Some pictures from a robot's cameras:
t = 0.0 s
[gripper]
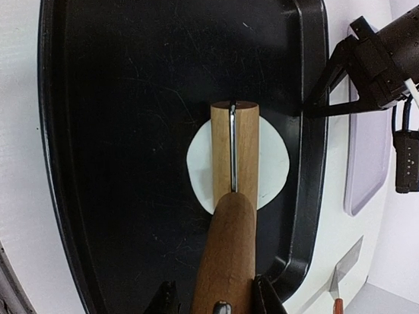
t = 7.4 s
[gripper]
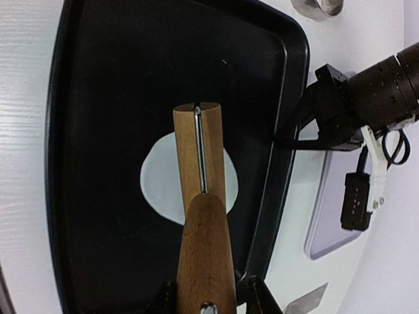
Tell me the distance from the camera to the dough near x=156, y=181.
around 22.3 cm
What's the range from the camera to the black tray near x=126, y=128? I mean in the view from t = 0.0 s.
around 14.6 cm
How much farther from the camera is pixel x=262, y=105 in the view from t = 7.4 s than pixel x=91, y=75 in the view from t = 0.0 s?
14.2 cm
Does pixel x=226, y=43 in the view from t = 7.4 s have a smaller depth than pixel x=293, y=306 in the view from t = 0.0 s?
yep
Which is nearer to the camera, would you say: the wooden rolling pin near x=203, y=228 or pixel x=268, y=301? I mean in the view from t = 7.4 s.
pixel x=268, y=301
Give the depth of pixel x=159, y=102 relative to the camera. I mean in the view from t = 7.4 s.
around 21.1 cm
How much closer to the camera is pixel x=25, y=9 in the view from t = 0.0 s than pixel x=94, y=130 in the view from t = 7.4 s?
9.0 cm
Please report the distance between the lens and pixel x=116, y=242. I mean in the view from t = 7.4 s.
around 21.7 cm
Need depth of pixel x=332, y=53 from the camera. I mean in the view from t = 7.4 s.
around 31.9 cm
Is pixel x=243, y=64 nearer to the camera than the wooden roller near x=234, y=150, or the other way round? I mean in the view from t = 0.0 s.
the wooden roller near x=234, y=150
